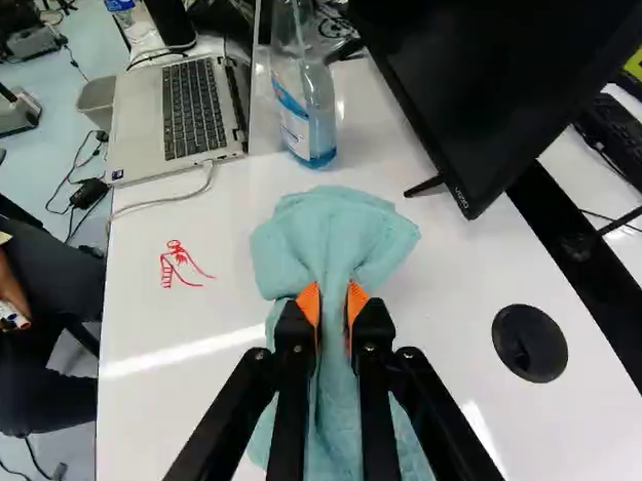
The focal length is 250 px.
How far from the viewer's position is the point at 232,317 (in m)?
0.310

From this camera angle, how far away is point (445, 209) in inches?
14.54

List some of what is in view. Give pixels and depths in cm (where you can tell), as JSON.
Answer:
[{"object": "green towel", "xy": [336, 235]}, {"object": "round black cover", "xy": [529, 344], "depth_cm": 27.7}, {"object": "table", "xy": [156, 414], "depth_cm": 26.4}, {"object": "red doodle", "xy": [182, 265], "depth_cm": 34.5}, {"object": "spray bottle", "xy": [302, 107], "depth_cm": 31.8}]

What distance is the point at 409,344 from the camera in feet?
0.939

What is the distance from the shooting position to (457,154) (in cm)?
30.7

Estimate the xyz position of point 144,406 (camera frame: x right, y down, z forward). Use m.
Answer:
(-0.196, 0.185, 0.268)

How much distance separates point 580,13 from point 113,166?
0.577m

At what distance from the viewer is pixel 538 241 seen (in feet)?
1.114

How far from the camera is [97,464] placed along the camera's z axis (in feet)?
0.803

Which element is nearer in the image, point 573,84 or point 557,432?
point 573,84

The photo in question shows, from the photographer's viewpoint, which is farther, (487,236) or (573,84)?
(487,236)

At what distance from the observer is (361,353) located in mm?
121

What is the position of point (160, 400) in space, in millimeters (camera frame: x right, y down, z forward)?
(-179, 179, 271)

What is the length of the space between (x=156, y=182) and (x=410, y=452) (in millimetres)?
478

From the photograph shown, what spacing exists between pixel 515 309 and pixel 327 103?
0.355 meters

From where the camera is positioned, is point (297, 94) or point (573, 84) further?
point (297, 94)

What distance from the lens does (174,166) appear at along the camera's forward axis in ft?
1.348

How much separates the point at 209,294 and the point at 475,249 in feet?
1.208
